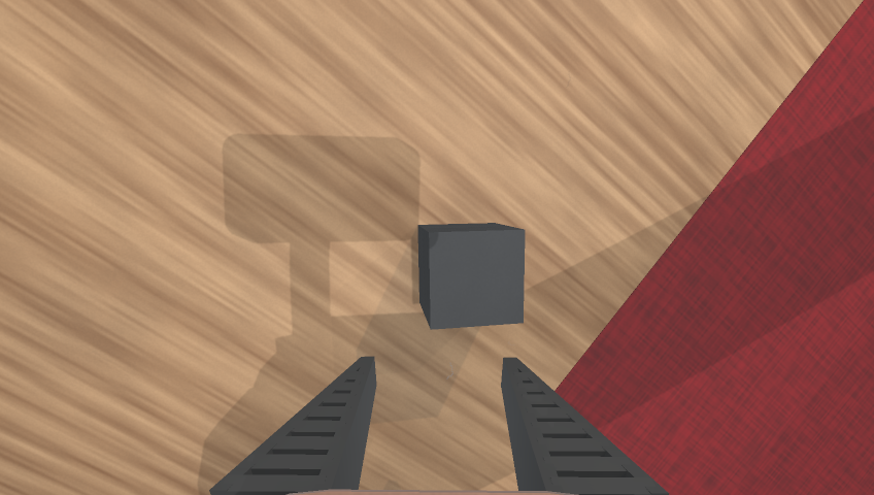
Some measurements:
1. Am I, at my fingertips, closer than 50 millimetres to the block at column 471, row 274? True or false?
true
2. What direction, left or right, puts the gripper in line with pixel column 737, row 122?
right
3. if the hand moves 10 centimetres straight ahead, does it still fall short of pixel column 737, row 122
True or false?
false
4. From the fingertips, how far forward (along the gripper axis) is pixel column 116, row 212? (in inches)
1.3
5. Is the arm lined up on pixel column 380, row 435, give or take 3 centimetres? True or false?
false
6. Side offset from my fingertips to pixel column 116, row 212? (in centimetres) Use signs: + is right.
-11.9
